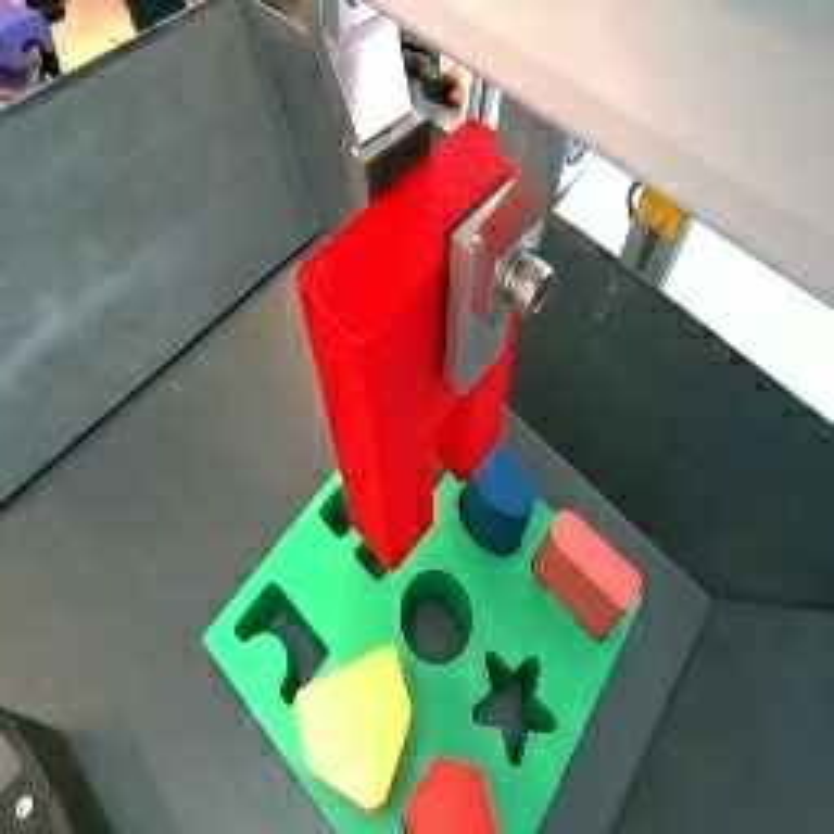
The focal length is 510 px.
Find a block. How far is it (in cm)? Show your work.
Pixel: (575, 561)
Edge pixels: (559, 597), (612, 544)
Span in pixels = sqrt((612 - 559)^2 + (597 - 544)^2) = 75 px
True span ≈ 5.0 cm
Depth = focal length * true span / span in pixels = 510 * 5.0 / 75 = 34.0 cm
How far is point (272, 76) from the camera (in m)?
0.556
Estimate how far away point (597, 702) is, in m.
0.392
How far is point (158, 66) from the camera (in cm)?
49.8
